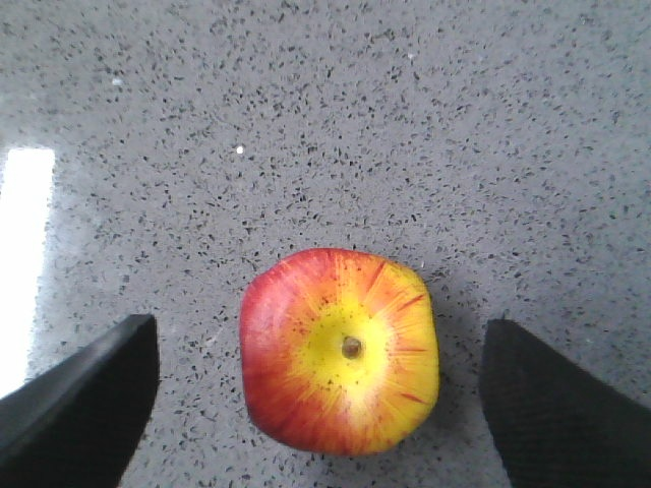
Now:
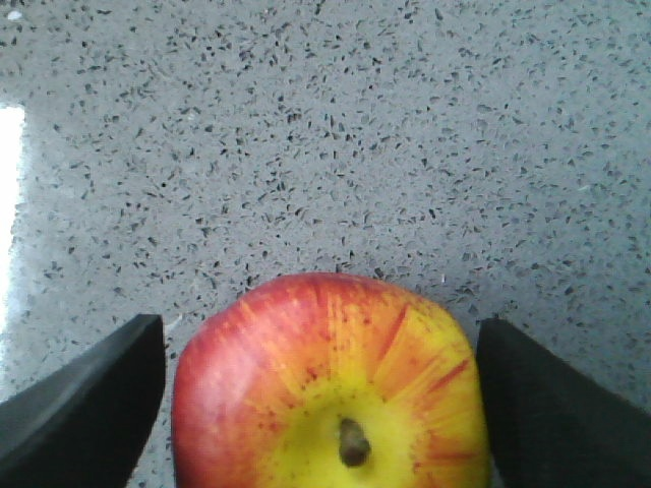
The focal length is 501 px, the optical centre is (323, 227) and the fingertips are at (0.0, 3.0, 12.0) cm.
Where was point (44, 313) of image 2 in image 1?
[135, 287]
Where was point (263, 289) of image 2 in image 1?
[295, 253]
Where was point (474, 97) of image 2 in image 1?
[443, 133]
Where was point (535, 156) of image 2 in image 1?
[490, 176]
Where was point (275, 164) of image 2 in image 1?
[298, 182]
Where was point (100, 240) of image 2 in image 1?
[175, 236]
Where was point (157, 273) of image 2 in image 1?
[214, 260]
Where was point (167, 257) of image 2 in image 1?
[221, 249]
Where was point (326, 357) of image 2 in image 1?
[334, 290]
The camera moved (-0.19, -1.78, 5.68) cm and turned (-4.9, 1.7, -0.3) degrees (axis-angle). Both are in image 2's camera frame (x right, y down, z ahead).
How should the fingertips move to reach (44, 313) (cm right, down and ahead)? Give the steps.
Match in image 1: (135, 287)
Lens distortion: small
Without the rotation = (135, 287) rotated by (4.9, -1.7, 0.3) degrees = (119, 243)
Shift in x = 119 - 44 = 75 px
Pixels from centre = 119 - 323 = -204 px
Depth = (focal length * move right - pixels from centre * move ahead) / shift = (501 * (-0.19) - (-204) * 5.68) / 75 = (-95.19 - (-1158.72)) / 75 = 1063.53 / 75 = 14.2 cm
Right of the camera = (x - centre x) * depth / focal length = (44 - 323) * 14.2 / 501 = -7.9 cm
Down from the camera = (y - centre y) * depth / focal length = (313 - 227) * 14.2 / 501 = 2.4 cm
From the fingertips = (right, down, depth) - fingertips = (-7.9, 2.4, 14.2) - (0.0, 3.0, 12.0) = (-7.9, -0.6, 2.2) cm
Between the fingers? no
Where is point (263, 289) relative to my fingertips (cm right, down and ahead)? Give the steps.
Match in image 1: (295, 253)
Lens distortion: small
Without the rotation = (295, 253) rotated by (4.9, -1.7, 0.3) degrees = (280, 210)
Shift in y = 210 - 289 = -79 px
Pixels from centre = 210 - 227 = -17 px
Depth = (focal length * move down - pixels from centre * move ahead) / shift = (501 * (-1.78) - (-17) * 5.68) / (-79) = (-891.78 - (-96.56)) / (-79) = -795.22 / (-79) = 10.1 cm
Right of the camera = (x - centre x) * depth / focal length = (263 - 323) * 10.1 / 501 = -1.2 cm
Down from the camera = (y - centre y) * depth / focal length = (289 - 227) * 10.1 / 501 = 1.2 cm
From the fingertips = (right, down, depth) - fingertips = (-1.2, 1.2, 10.1) - (0.0, 3.0, 12.0) = (-1.2, -1.8, -1.9) cm
Between the fingers? no
